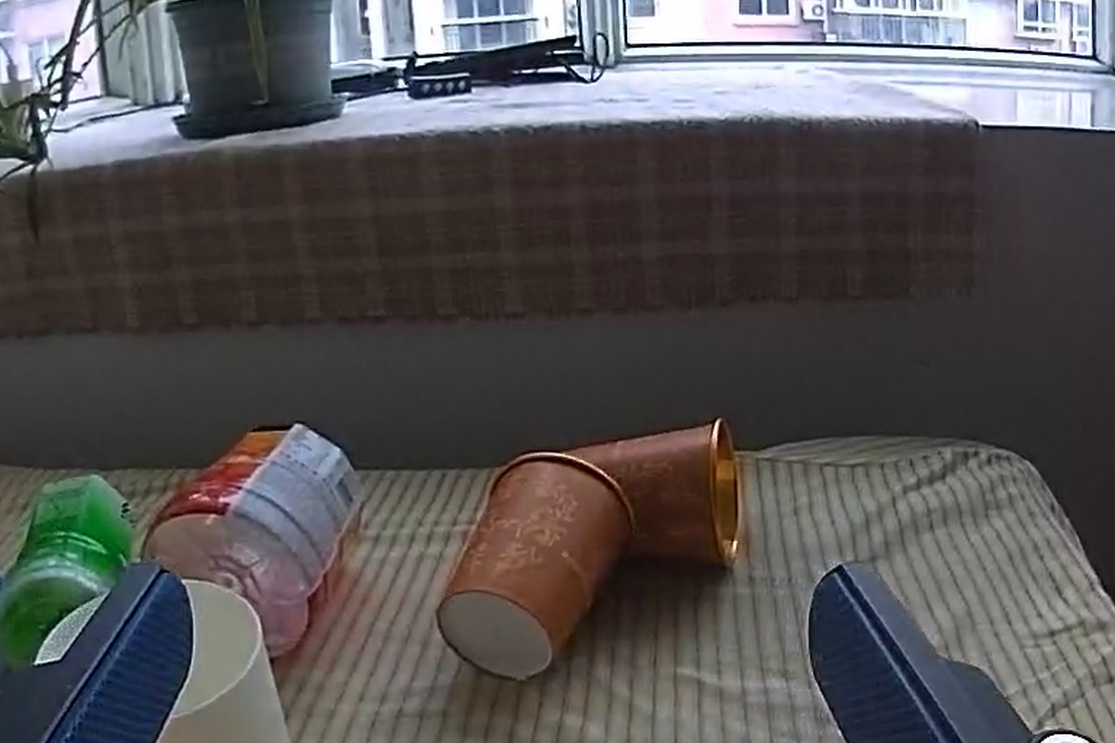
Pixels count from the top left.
Operator: An arrow drawn on the photo from the green bottle at column 70, row 560 to the orange paper cup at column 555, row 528 points which way horizontally, right or left?
Robot: Right.
Operator: If the camera pans right, does the green bottle at column 70, row 560 leave the frame later or earlier than whatever is at the centre right now?
Robot: Earlier.
